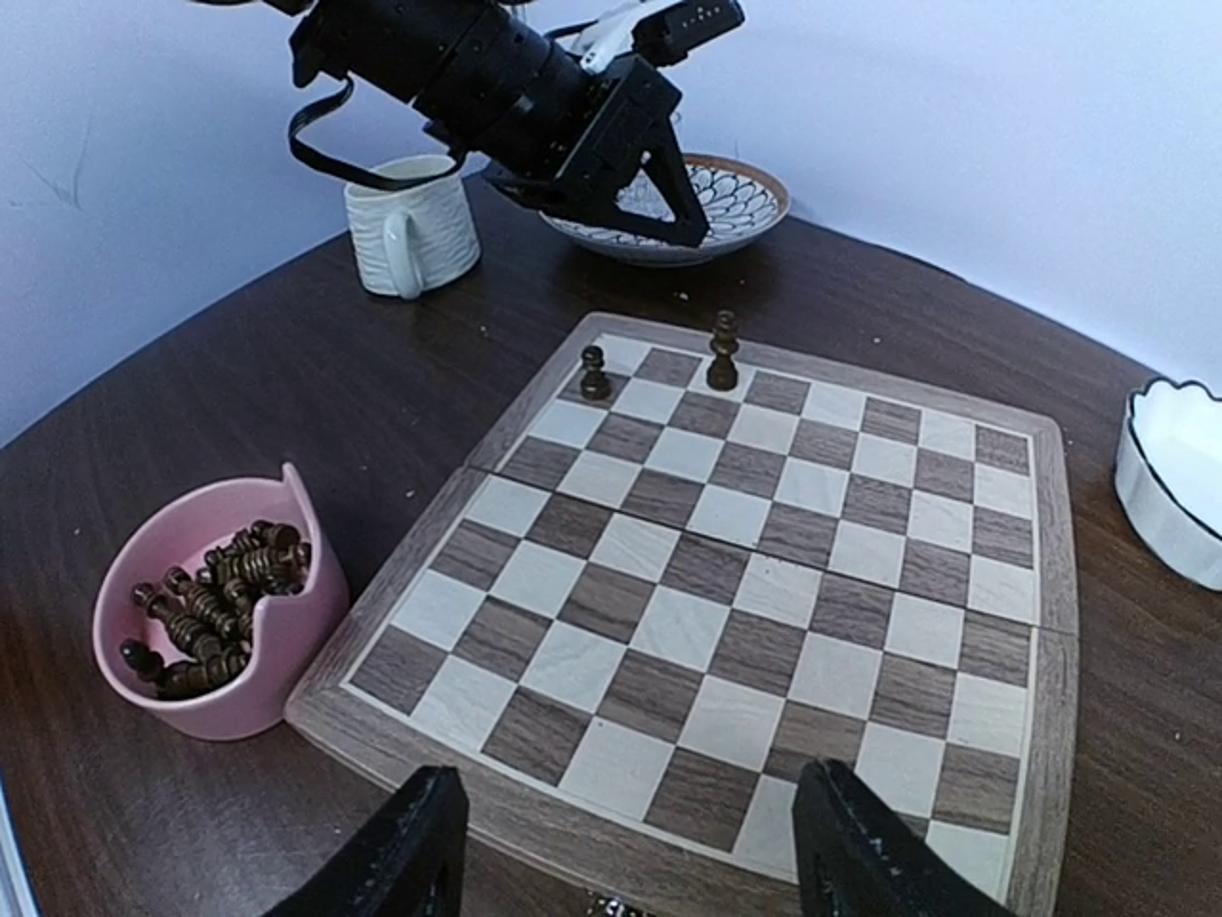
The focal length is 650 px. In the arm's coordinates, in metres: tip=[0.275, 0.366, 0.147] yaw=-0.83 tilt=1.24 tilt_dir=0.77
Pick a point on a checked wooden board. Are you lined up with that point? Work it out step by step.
Checked wooden board: at (676, 591)
Going straight down, the gripper lands at: (656, 898)
Offset right in the image ≈ 0.012 m
Offset up in the image ≈ 0.117 m
Image right, in the arm's axes = (cos(yaw), sin(yaw)) = (cos(-0.83), sin(-0.83)) = (0.675, -0.738)
Image up, in the arm's axes = (-sin(yaw), cos(yaw)) = (0.738, 0.675)
Move = offset right × image right + offset up × image up = 0.012 × (0.675, -0.738) + 0.117 × (0.738, 0.675) = (0.094, 0.070) m
New position = tip + move = (0.275, 0.366) + (0.094, 0.070) = (0.369, 0.436) m
Distance to move = √(0.094² + 0.070²) = 0.117 m
Lined up (within 0.02 m)? 0.117 ≥ 0.02, so no
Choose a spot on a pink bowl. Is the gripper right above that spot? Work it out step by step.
Pink bowl: at (201, 520)
Going straight down, the gripper lands at: (656, 898)
Offset right in the image ≈ -0.227 m
Offset up in the image ≈ 0.158 m
Image right, in the arm's axes = (cos(yaw), sin(yaw)) = (cos(-0.83), sin(-0.83)) = (0.675, -0.738)
Image up, in the arm's axes = (-sin(yaw), cos(yaw)) = (0.738, 0.675)
Move = offset right × image right + offset up × image up = -0.227 × (0.675, -0.738) + 0.158 × (0.738, 0.675) = (-0.037, 0.274) m
New position = tip + move = (0.275, 0.366) + (-0.037, 0.274) = (0.238, 0.640) m
Distance to move = √((-0.037)² + 0.274²) = 0.276 m
Lined up (within 0.02 m)? 0.276 ≥ 0.02, so no
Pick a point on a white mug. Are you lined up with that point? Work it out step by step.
White mug: at (413, 237)
Going straight down, the gripper lands at: (656, 898)
Offset right in the image ≈ -0.159 m
Offset up in the image ≈ 0.401 m
Image right, in the arm's axes = (cos(yaw), sin(yaw)) = (cos(-0.83), sin(-0.83)) = (0.675, -0.738)
Image up, in the arm's axes = (-sin(yaw), cos(yaw)) = (0.738, 0.675)
Move = offset right × image right + offset up × image up = -0.159 × (0.675, -0.738) + 0.401 × (0.738, 0.675) = (0.189, 0.388) m
New position = tip + move = (0.275, 0.366) + (0.189, 0.388) = (0.464, 0.754) m
Distance to move = √(0.189² + 0.388²) = 0.432 m
Lined up (within 0.02 m)? 0.432 ≥ 0.02, so no
